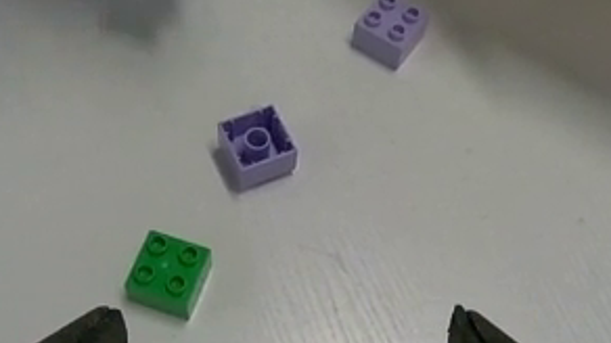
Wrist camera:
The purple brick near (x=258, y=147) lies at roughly 434mm from the camera.
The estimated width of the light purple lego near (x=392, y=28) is 34mm.
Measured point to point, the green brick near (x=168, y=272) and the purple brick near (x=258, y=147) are 88mm apart.
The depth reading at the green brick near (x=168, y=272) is 389mm.
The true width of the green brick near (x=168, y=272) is 33mm.
